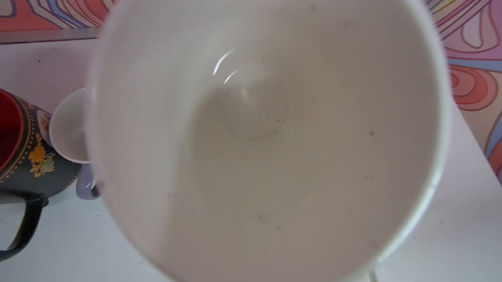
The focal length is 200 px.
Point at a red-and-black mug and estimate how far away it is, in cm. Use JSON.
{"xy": [18, 169], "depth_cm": 18.8}
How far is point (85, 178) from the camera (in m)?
0.22
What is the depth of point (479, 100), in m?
0.51
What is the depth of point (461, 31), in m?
0.52
